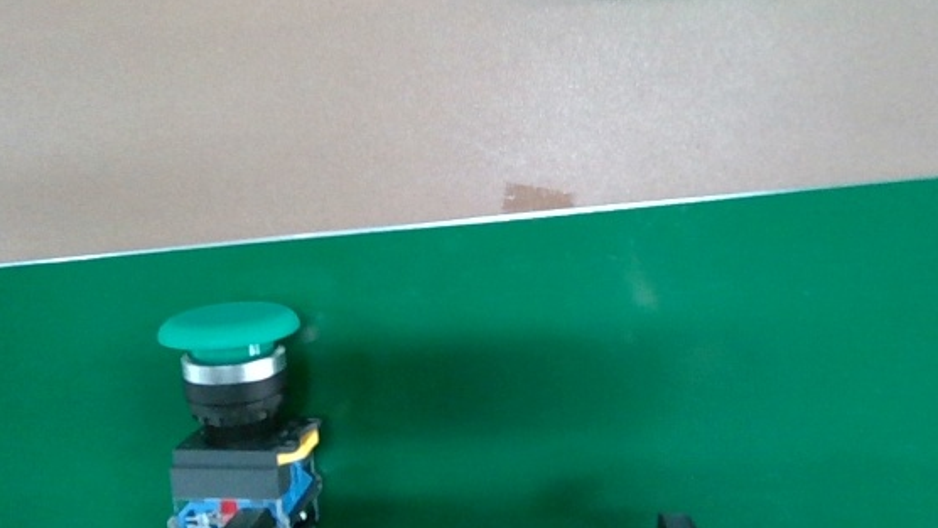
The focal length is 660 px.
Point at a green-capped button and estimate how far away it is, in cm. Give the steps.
Location: (242, 331)
Endpoints: (159, 333), (292, 333)
Size in pixels = 292 - 159 = 133 px
Physical size ~ 4.1 cm
Distance = focal length * physical size / size in pixels = 660 * 4.1 / 133 = 20.3 cm
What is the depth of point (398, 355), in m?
0.21
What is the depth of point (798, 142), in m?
0.26
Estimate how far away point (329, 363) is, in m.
0.21
